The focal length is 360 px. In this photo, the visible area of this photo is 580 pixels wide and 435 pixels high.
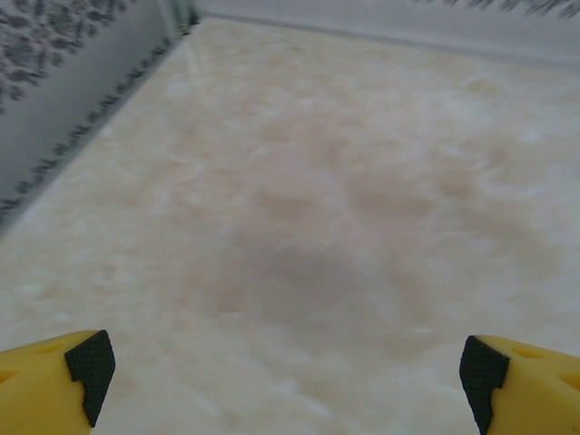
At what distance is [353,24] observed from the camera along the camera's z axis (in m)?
0.45

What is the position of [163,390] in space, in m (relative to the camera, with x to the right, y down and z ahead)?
(-0.081, 0.111, 0.226)

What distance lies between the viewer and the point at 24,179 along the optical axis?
36.5 centimetres

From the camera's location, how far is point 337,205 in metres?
0.30

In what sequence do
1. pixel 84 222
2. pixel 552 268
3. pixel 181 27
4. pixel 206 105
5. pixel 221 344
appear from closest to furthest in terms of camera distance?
pixel 221 344, pixel 552 268, pixel 84 222, pixel 206 105, pixel 181 27

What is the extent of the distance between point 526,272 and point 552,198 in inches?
3.16

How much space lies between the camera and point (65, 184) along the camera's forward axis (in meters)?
0.33

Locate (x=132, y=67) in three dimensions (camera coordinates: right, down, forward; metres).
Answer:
(-0.211, -0.200, 0.471)

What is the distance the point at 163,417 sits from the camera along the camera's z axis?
21.7cm

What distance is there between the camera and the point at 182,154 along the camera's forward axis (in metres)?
0.34

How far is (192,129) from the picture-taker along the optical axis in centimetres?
36.5

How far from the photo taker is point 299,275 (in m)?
0.27

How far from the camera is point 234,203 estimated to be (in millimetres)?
308

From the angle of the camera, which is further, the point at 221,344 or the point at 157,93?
the point at 157,93

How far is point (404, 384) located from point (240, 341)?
0.359ft

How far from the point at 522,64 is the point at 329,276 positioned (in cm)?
34.1

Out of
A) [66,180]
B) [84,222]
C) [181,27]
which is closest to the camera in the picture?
[84,222]

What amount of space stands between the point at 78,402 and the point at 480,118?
0.39 meters

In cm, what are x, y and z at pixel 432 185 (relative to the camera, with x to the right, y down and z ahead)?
(12.3, -2.7, 31.0)

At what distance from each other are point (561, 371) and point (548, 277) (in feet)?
0.76

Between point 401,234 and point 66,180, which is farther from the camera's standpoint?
point 66,180

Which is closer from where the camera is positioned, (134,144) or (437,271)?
(437,271)

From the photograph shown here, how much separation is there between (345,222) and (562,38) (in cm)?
34.0
